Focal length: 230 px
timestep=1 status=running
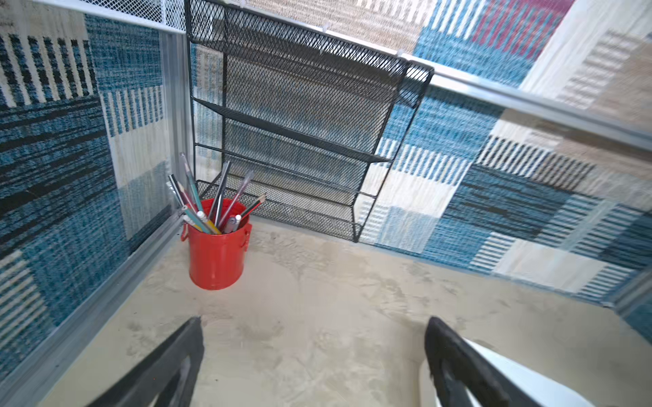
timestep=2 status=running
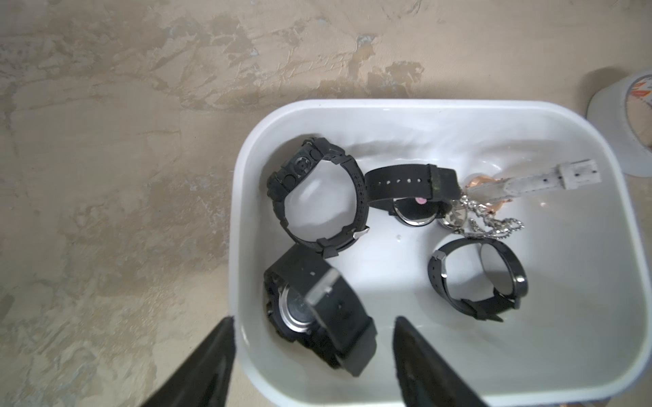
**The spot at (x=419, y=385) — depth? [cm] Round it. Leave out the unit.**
7

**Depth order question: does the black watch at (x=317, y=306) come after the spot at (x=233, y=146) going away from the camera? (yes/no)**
no

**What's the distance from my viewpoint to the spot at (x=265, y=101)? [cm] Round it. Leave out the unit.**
21

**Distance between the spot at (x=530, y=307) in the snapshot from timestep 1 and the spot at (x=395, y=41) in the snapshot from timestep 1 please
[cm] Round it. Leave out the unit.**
62

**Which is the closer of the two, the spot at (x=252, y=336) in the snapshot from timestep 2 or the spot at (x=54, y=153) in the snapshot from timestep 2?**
spot at (x=252, y=336) in the snapshot from timestep 2

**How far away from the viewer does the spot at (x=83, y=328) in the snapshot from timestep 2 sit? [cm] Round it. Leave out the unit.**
17

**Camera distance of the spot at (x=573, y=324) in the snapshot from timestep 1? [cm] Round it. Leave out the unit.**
51

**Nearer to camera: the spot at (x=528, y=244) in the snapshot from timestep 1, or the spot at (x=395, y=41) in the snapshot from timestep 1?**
spot at (x=395, y=41) in the snapshot from timestep 1

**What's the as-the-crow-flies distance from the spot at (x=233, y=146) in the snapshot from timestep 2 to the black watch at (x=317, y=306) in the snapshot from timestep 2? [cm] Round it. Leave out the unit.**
15

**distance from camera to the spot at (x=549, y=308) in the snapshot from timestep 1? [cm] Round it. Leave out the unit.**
54

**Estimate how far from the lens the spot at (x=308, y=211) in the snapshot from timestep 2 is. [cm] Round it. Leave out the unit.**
19

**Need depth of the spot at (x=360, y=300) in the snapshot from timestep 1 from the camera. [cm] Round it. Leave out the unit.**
43

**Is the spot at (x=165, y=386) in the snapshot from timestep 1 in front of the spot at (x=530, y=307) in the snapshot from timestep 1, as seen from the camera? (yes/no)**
yes

